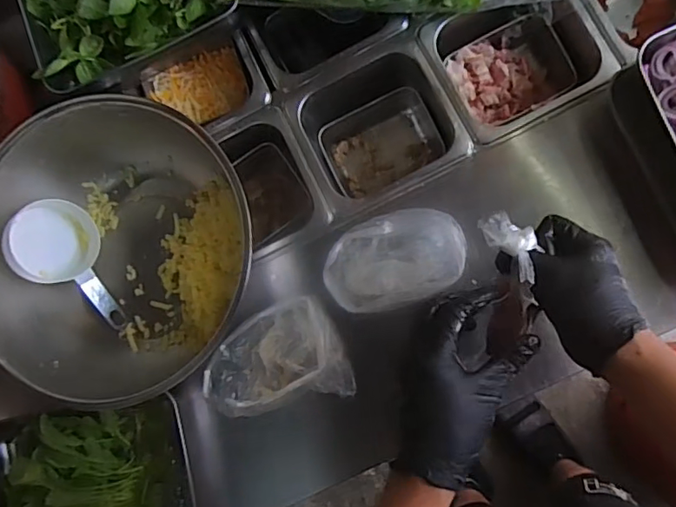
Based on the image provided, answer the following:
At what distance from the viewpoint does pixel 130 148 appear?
2.060 ft

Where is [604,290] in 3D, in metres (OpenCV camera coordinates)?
(0.207, 0.029, 0.416)

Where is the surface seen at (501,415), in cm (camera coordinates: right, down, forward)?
(37.8, 37.4, 123.8)

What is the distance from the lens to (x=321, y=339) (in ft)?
1.92

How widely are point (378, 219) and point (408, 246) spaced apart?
0.152ft

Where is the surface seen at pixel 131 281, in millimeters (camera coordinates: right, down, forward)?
(-245, 34, 637)

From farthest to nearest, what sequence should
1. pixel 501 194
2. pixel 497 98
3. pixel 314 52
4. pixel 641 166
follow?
pixel 314 52
pixel 497 98
pixel 501 194
pixel 641 166

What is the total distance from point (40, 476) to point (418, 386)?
0.44 metres

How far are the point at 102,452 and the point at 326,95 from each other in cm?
48.9

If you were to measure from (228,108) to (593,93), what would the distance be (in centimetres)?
44.6

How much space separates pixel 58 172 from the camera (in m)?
0.62

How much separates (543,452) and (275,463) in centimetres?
64.6

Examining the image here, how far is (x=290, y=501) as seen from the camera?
1.38 m

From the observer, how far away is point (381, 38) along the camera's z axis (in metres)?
0.63

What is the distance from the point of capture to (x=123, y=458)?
2.037 ft

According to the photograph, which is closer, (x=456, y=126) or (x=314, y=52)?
(x=456, y=126)

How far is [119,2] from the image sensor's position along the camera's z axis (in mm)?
612

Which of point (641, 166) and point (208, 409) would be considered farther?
point (208, 409)

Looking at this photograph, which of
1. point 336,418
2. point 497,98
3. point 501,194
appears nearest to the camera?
point 501,194

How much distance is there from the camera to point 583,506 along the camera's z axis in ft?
2.59

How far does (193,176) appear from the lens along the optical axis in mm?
629

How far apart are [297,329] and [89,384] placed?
0.24m
